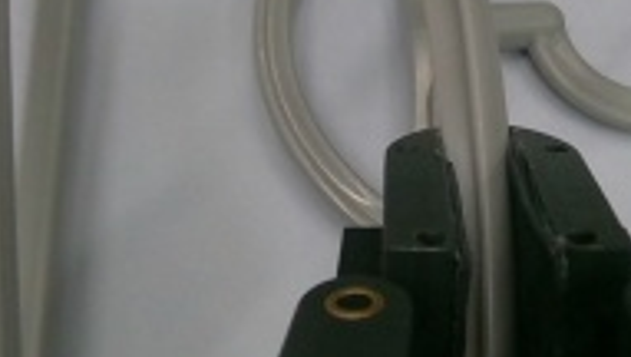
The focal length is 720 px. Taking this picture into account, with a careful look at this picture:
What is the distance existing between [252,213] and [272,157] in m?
0.015

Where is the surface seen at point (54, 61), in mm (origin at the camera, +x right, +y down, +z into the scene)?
(-67, -31, 194)

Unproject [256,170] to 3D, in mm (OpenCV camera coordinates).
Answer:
(-14, -2, 182)

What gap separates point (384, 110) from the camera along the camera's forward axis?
7.28 inches

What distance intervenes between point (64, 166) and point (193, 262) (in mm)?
41

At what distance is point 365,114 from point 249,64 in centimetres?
3.4

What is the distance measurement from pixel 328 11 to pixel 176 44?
4.1 centimetres

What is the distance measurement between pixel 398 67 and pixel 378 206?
4.0 centimetres

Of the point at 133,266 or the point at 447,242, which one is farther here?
the point at 133,266

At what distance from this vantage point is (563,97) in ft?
0.586

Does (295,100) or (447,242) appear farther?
(295,100)

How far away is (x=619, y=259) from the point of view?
0.072m

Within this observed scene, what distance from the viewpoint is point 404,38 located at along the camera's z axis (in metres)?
0.191

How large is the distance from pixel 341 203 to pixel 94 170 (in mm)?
62

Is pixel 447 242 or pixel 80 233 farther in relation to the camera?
pixel 80 233

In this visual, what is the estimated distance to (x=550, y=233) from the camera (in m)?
0.078

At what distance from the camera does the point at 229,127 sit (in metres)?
0.186

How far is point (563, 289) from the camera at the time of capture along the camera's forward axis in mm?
73

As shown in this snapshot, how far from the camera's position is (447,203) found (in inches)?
3.42

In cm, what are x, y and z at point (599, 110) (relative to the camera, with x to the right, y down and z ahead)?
(7.2, -1.7, 17.5)

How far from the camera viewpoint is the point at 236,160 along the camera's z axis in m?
0.183
